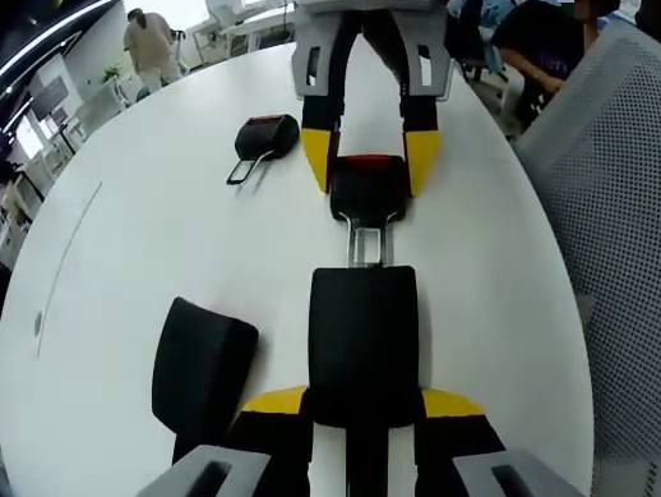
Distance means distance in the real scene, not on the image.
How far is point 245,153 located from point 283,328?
6.45 inches

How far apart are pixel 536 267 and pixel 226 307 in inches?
8.22

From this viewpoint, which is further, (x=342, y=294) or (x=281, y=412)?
(x=342, y=294)

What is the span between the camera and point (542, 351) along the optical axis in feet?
0.375

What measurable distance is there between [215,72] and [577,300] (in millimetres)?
718

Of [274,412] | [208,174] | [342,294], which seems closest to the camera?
[274,412]

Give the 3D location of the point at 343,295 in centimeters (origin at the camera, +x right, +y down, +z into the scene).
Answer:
(0.6, 2.1, 12.0)

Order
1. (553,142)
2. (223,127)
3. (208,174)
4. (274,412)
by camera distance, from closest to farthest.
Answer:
1. (274,412)
2. (553,142)
3. (208,174)
4. (223,127)

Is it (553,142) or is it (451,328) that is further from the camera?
(553,142)

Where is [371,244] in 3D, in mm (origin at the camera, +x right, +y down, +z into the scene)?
(27, -2, 172)

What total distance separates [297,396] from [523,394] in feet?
0.402

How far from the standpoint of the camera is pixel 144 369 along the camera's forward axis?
14.9 centimetres

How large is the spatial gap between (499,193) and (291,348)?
0.187 metres

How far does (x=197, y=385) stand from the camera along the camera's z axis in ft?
0.370

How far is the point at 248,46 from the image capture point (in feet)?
6.076

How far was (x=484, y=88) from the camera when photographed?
4.783 ft

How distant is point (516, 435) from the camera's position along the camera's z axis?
0.094m

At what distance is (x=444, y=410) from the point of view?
0.076m

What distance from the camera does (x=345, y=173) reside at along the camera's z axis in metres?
0.178

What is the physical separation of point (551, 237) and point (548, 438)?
142mm

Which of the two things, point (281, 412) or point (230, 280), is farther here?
point (230, 280)

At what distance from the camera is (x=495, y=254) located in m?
0.153

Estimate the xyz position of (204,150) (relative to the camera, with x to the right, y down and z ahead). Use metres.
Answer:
(-0.147, -0.113, 0.274)
